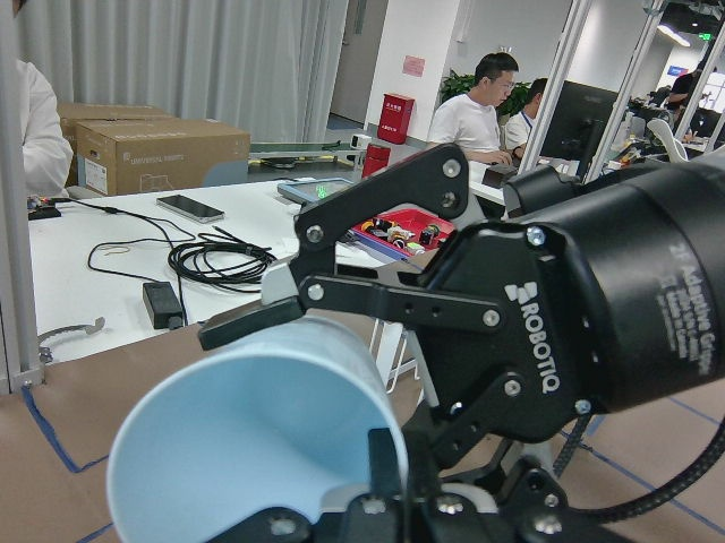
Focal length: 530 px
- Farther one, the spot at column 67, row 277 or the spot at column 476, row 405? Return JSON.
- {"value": "spot at column 67, row 277"}
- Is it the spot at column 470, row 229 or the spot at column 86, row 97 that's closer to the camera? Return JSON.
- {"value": "spot at column 470, row 229"}
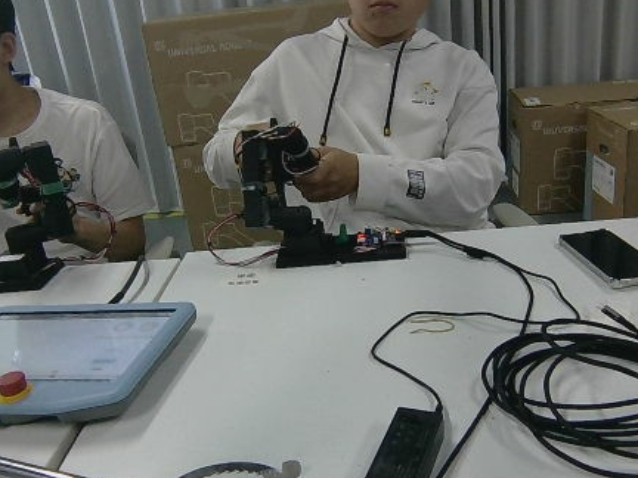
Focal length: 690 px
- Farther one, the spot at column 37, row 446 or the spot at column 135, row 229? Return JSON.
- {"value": "spot at column 135, row 229"}
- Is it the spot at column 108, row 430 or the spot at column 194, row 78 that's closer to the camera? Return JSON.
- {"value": "spot at column 108, row 430"}
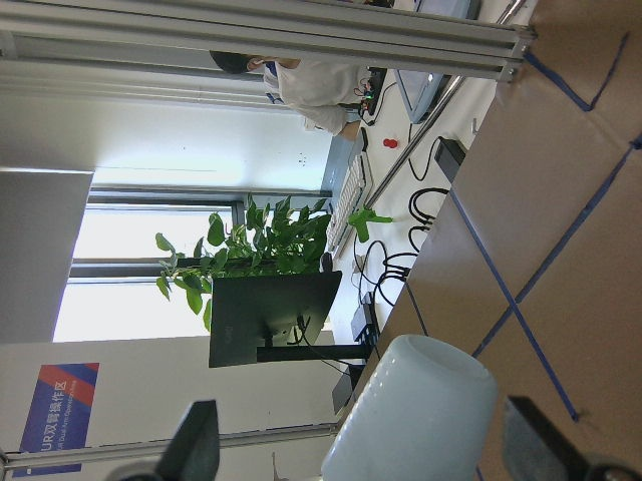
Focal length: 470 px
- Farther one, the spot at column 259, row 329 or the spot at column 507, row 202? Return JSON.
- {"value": "spot at column 259, row 329"}
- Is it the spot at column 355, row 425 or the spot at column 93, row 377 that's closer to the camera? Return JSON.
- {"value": "spot at column 355, row 425"}
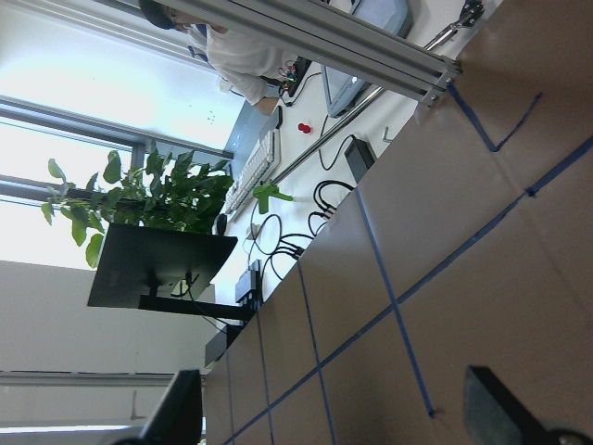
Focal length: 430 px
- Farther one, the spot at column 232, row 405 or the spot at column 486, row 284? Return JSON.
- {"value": "spot at column 232, row 405"}
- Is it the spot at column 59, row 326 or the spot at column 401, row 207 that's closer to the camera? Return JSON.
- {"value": "spot at column 401, row 207"}
